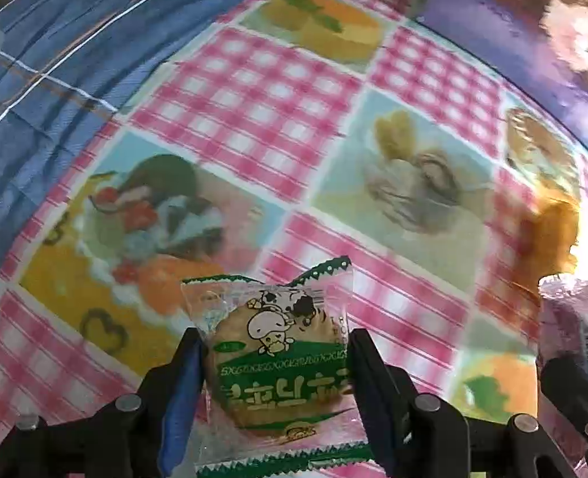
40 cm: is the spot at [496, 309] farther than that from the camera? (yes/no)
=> no
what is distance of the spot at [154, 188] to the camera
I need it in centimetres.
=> The depth is 18.6 cm.
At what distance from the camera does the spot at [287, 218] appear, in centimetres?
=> The depth is 19.4 cm.
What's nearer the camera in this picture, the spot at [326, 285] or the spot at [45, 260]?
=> The spot at [326, 285] is closest.
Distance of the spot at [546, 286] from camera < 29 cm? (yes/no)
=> yes
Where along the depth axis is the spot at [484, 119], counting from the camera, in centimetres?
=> It's 26.2 cm away.
